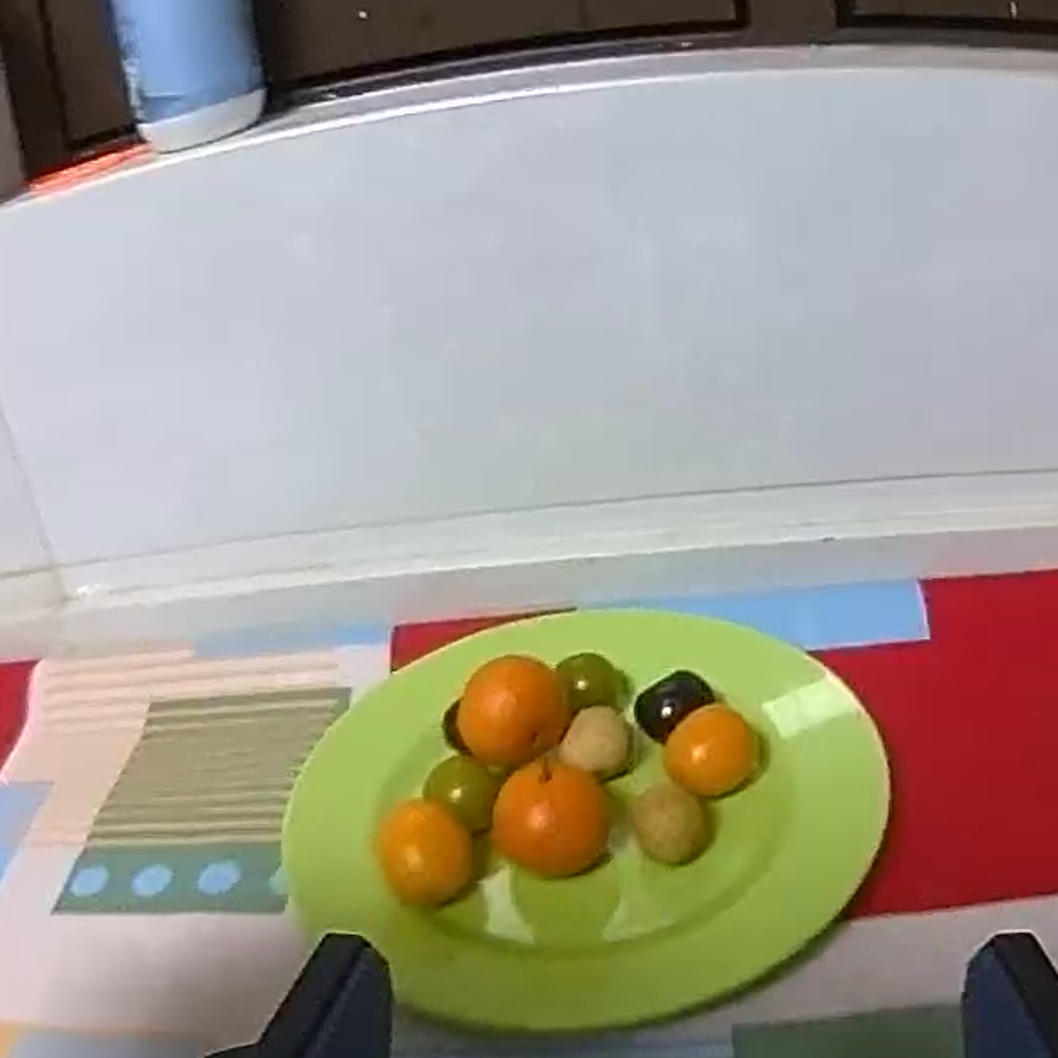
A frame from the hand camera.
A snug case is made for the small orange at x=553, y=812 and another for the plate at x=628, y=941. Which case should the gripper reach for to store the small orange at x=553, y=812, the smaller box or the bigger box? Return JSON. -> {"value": "the smaller box"}
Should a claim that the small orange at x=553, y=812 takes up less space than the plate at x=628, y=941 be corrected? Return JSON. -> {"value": "no"}
